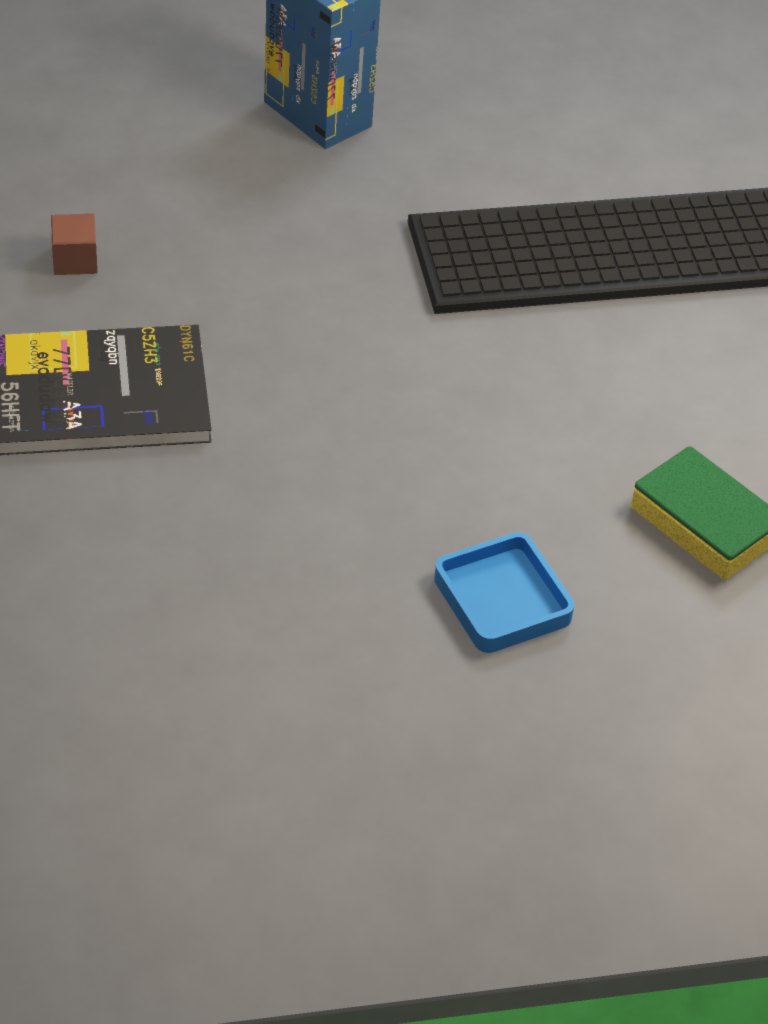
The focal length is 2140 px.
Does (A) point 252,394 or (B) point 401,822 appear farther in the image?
(A) point 252,394

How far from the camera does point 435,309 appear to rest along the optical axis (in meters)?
1.95

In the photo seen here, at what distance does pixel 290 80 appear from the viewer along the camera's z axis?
2101mm

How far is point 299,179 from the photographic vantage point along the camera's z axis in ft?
6.82

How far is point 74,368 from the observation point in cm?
186.0

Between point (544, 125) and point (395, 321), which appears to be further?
point (544, 125)

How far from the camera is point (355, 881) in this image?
1542 mm

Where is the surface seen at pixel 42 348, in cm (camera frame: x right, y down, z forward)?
(-30.0, -14.4, 187.4)

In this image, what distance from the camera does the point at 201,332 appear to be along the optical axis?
1.92m

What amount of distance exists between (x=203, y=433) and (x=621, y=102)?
0.65 meters

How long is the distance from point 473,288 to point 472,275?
0.02 metres

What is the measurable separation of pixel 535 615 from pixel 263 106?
70.1 centimetres

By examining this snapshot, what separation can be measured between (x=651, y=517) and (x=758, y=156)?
1.736 feet

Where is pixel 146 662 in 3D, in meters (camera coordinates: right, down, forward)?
(-0.185, 0.117, 1.666)

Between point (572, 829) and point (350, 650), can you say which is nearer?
point (572, 829)

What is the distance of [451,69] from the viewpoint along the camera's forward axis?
221.4 centimetres

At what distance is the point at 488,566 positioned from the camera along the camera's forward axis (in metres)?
1.75
